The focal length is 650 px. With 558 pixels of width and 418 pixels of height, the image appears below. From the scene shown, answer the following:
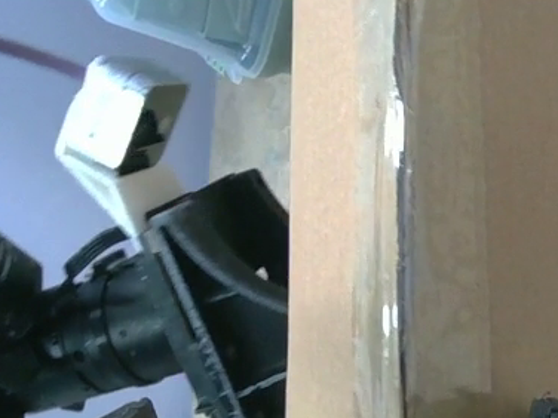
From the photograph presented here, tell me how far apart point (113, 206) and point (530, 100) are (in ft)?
0.553

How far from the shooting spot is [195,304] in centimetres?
24.6

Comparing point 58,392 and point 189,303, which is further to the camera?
point 58,392

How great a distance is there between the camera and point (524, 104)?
0.158 metres

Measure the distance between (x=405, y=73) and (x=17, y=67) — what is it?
0.783 meters

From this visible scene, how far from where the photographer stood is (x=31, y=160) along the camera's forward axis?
2.724ft

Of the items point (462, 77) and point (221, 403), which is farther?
point (221, 403)

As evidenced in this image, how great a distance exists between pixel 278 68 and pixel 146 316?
236mm

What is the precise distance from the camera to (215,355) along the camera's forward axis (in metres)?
0.246

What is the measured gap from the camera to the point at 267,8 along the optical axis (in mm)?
423

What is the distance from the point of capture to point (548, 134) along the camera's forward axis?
0.159 m

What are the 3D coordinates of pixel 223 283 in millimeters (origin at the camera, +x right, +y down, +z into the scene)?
(-20, 28, 245)

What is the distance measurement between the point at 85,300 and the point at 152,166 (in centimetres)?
6.7

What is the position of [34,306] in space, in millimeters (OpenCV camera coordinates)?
(-104, 42, 286)

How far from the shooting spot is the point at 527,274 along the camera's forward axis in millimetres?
148

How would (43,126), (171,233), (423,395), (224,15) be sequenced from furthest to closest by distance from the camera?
(43,126), (224,15), (171,233), (423,395)

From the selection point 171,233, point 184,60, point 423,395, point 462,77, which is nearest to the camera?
point 423,395

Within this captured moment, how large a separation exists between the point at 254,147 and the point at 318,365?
1.913 feet

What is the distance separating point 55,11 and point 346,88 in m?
0.783

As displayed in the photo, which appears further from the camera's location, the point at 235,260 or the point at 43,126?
the point at 43,126

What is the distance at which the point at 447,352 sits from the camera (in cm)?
13.4

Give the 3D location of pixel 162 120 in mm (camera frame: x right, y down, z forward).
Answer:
(-45, -34, 267)

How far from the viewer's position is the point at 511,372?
14.0 cm
